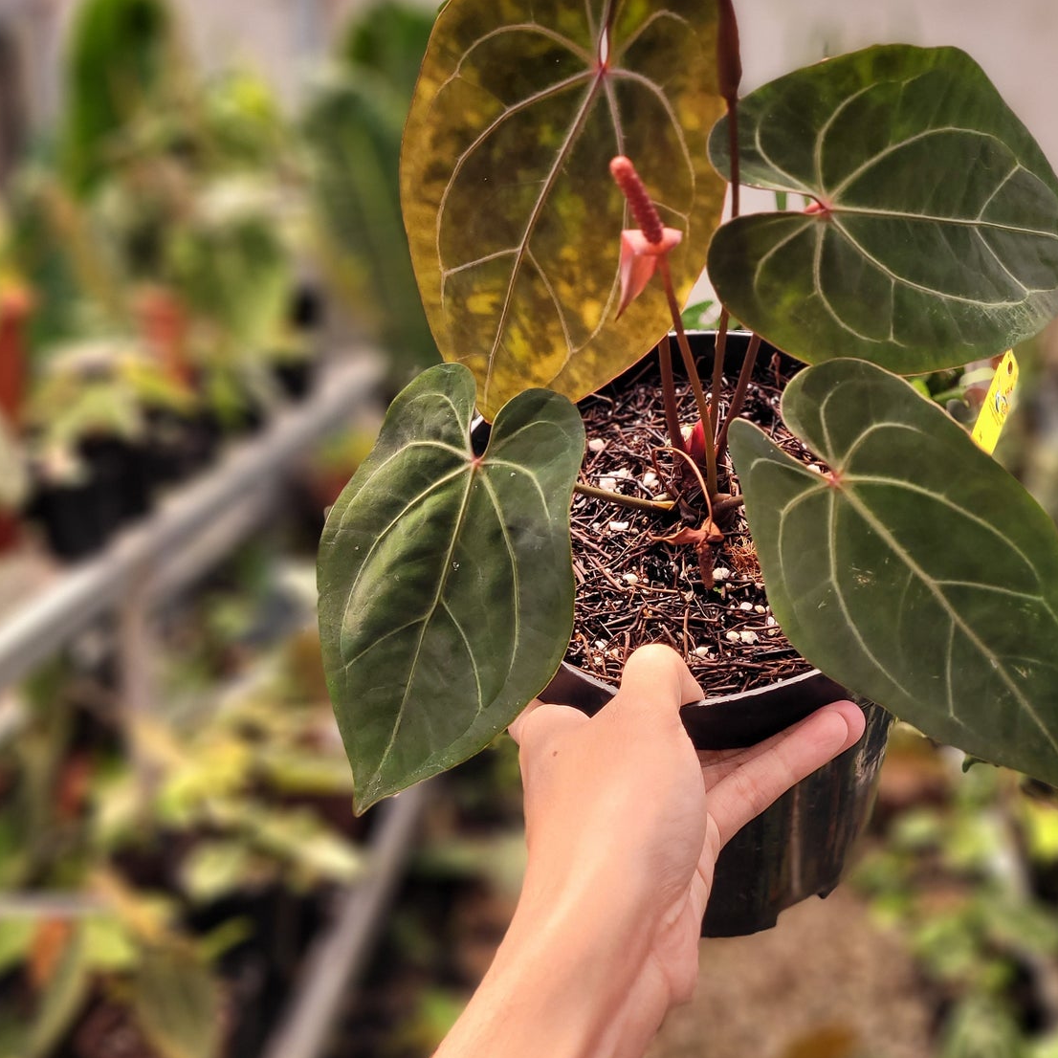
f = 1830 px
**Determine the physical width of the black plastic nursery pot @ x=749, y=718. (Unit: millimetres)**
146mm

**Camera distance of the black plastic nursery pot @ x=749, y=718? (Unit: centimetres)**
73.9cm

